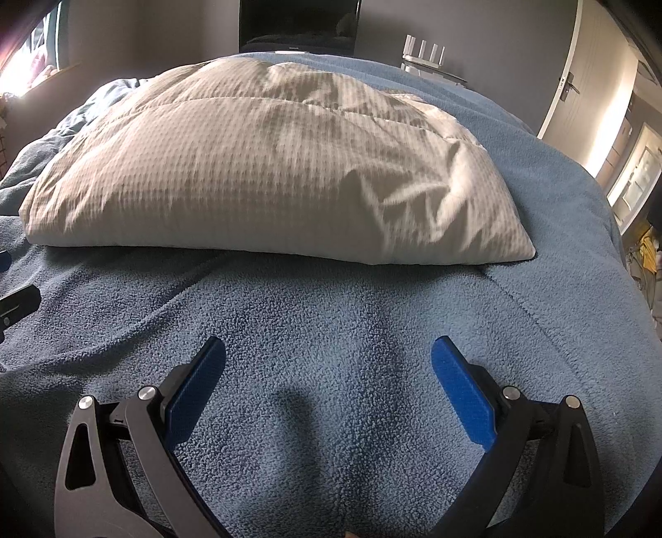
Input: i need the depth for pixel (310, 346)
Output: around 13.7 cm
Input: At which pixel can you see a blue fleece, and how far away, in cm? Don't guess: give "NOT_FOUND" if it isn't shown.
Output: (352, 331), 14.6 cm
